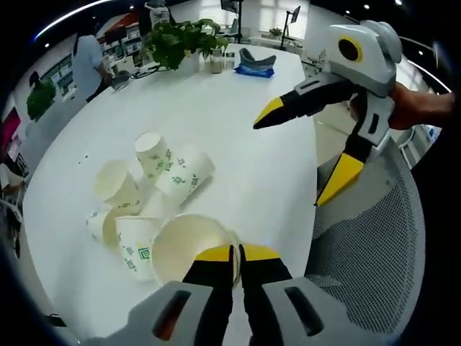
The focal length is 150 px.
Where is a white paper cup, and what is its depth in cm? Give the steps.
Pixel: (192, 167)
Endpoints: (172, 161), (197, 187)
Size in the image = sqrt((197 - 172)^2 + (187 - 161)^2) = 36 px
Real size ≈ 5.6 cm
Depth = focal length * real size / size in the image = 150 * 5.6 / 36 = 23.3 cm
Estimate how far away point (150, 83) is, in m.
0.565
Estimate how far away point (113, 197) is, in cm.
16.4
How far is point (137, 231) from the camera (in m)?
0.158
